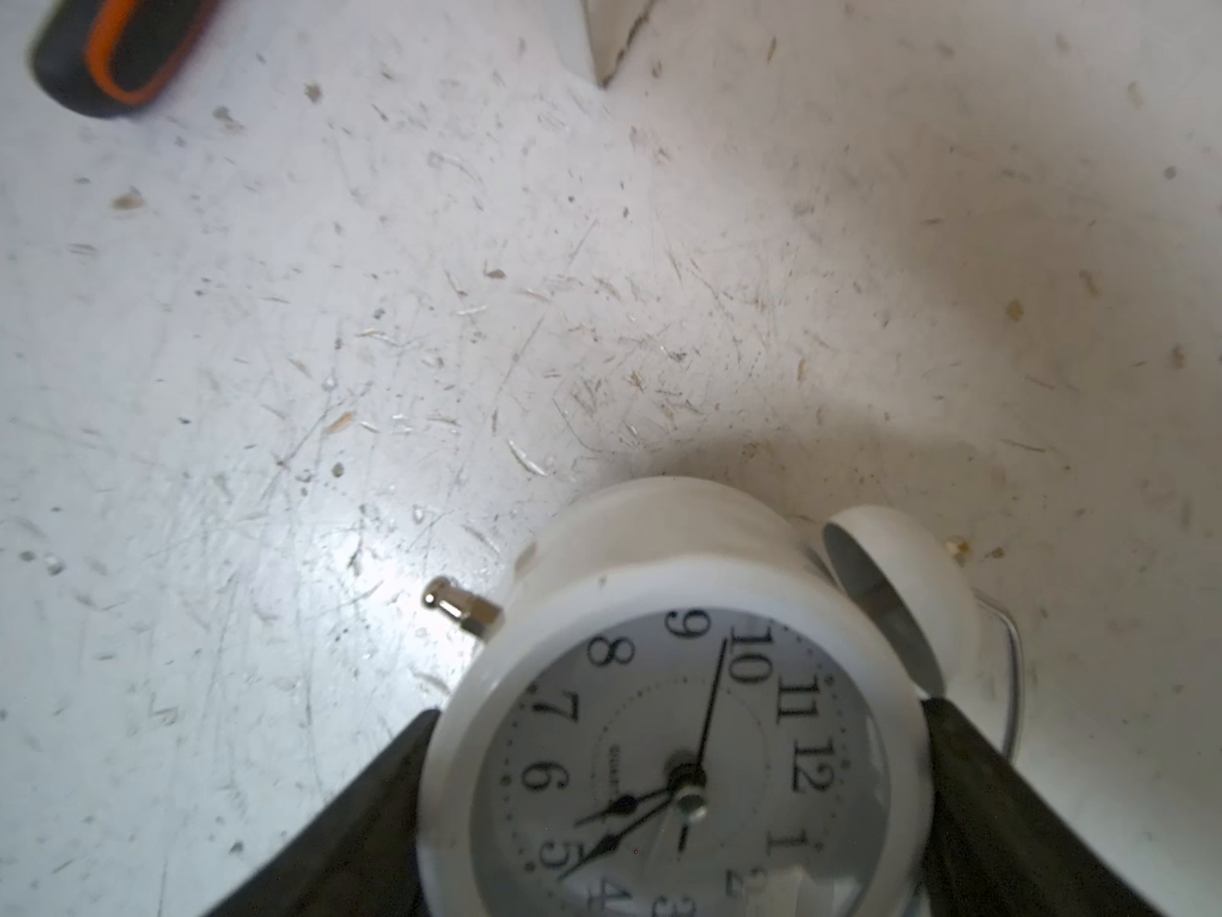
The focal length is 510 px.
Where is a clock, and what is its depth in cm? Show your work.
Location: (676, 759)
Opposite edges: (450, 697), (922, 697)
Size in pixels = 922 − 450 = 472 px
Actual size ≈ 7.2 cm
Distance = focal length × actual size / size in pixels = 510 × 7.2 / 472 = 7.8 cm
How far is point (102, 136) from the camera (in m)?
0.137
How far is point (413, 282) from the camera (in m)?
0.142
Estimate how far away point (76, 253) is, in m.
0.136
